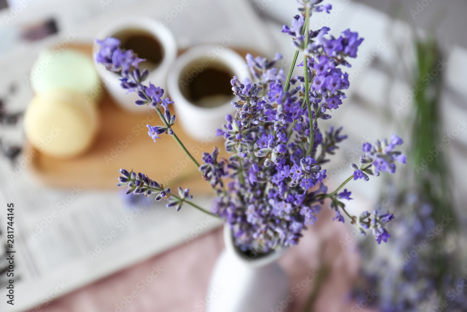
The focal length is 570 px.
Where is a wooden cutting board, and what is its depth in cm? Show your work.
Pixel: (126, 152)
Edge pixels: (25, 154), (223, 148)
Size in the image = sqrt((223 - 25)^2 + (154 - 148)^2) = 198 px
True size ≈ 19.5 cm
Distance from the camera = focal length * true size / size in the image = 570 * 19.5 / 198 = 56.1 cm
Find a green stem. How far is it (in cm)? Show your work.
Pixel: (307, 91)
Edge pixels: (307, 11), (310, 153)
Size in the image = sqrt((310 - 307)^2 + (153 - 11)^2) = 142 px
True size ≈ 8.1 cm
Distance from the camera = focal length * true size / size in the image = 570 * 8.1 / 142 = 32.5 cm
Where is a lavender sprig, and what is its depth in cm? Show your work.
Pixel: (135, 82)
Edge pixels: (98, 39), (198, 167)
Size in the image = sqrt((198 - 98)^2 + (167 - 39)^2) = 162 px
True size ≈ 9.2 cm
Distance from the camera = focal length * true size / size in the image = 570 * 9.2 / 162 = 32.4 cm
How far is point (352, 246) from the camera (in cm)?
56.1
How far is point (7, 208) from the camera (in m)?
0.555
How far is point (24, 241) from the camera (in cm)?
54.3
